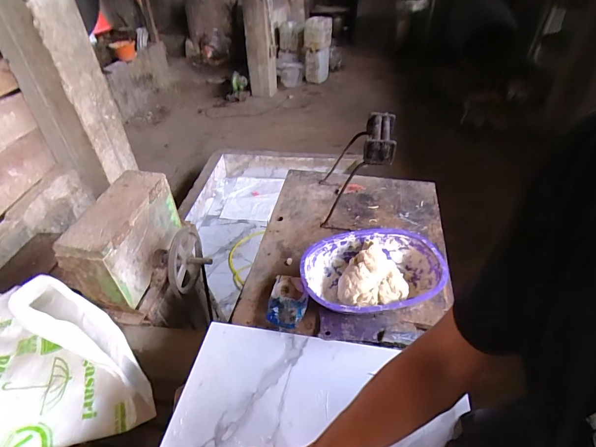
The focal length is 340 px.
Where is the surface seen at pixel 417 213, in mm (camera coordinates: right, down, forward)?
(338, -29, 971)

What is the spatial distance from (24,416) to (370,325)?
2.782 feet

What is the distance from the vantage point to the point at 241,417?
1.912ft

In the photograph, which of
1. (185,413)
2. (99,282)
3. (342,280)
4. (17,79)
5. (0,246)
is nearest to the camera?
(185,413)

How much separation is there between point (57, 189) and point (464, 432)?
186.4 centimetres

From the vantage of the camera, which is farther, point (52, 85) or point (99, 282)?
point (52, 85)

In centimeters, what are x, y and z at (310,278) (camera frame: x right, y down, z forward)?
(2.9, 12.6, 78.4)

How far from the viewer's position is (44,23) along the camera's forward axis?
131.6cm

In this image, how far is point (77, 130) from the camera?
5.215ft

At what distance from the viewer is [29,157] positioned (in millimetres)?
1577

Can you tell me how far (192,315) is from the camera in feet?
4.13

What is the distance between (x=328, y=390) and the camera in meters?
0.61

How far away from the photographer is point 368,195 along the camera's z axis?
3.444 feet

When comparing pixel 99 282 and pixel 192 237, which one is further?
pixel 192 237

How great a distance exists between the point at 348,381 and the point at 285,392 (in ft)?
0.37

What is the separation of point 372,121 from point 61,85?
1333 millimetres

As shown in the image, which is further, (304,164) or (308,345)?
(304,164)

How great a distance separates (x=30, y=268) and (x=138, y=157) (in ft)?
4.65

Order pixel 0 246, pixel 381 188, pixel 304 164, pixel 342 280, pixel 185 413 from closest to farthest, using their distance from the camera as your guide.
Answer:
pixel 185 413 → pixel 342 280 → pixel 381 188 → pixel 0 246 → pixel 304 164

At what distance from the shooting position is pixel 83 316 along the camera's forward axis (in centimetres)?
84.4

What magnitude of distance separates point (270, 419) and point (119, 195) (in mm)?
733

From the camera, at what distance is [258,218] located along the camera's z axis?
7.597 feet

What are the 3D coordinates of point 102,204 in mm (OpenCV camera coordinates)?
(-541, -52, 949)
